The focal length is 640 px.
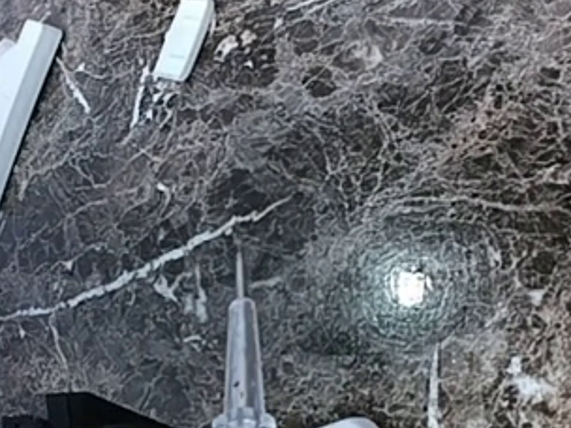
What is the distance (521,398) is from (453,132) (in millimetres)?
101

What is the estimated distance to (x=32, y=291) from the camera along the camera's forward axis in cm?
41.1

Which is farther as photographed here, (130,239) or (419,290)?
(130,239)

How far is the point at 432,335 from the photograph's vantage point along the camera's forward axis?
22.9 centimetres

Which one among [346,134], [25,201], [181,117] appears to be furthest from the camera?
[25,201]

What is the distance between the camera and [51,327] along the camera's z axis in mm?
387

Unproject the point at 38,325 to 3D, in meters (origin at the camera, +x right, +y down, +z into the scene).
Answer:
(-0.164, 0.072, 0.399)

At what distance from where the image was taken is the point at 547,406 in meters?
0.196

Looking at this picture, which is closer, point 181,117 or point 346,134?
point 346,134

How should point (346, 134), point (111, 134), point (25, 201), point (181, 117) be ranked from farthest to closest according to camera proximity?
point (25, 201), point (111, 134), point (181, 117), point (346, 134)

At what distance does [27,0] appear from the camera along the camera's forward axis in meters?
0.510

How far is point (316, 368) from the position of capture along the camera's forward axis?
0.257 metres

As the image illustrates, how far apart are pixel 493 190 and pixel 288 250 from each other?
0.095 metres

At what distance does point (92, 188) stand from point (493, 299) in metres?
0.259

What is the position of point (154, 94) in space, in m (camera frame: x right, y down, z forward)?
(-0.074, -0.070, 0.362)

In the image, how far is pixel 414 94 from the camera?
0.254 m

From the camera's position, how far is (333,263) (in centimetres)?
26.3

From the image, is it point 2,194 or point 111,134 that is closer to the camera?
point 111,134

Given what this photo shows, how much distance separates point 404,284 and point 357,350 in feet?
0.106

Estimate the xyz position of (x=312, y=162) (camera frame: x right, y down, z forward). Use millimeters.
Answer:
(12, -23, 281)

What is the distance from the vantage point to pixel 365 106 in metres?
0.268

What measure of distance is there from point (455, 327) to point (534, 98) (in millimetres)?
88

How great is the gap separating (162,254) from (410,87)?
155 millimetres
